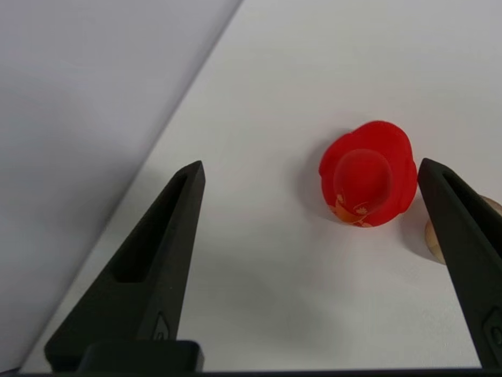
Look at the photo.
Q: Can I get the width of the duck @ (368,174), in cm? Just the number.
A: 4.9
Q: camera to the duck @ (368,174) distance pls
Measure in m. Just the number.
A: 0.153
